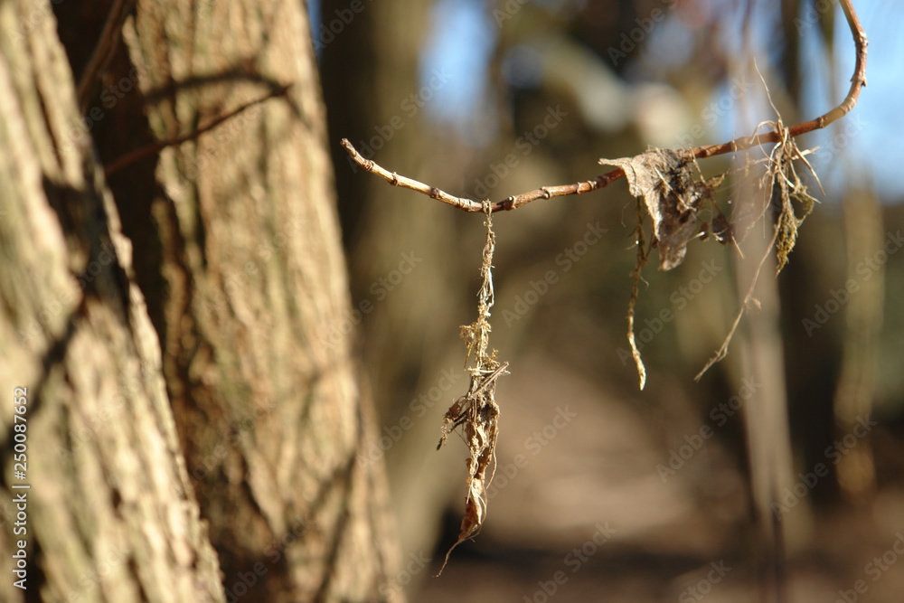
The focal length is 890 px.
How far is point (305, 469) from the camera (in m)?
0.524
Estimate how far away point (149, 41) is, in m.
0.483
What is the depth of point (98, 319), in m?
0.390
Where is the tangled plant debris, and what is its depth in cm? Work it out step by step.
Location: (477, 403)
Endpoints: (437, 574), (488, 205)
Apparent span = sqrt((488 - 437)**2 + (574 - 205)**2) = 373 px
Real span ~ 15.7 cm
Depth = focal length * real span / apparent span = 890 * 15.7 / 373 = 37.5 cm
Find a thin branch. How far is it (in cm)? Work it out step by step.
Location: (187, 136)
Endpoints: (104, 171), (290, 86)
Apparent span = sqrt((290 - 104)**2 + (171 - 86)**2) = 205 px
Real span ~ 11.2 cm
Depth = focal length * real span / apparent span = 890 * 11.2 / 205 = 48.6 cm
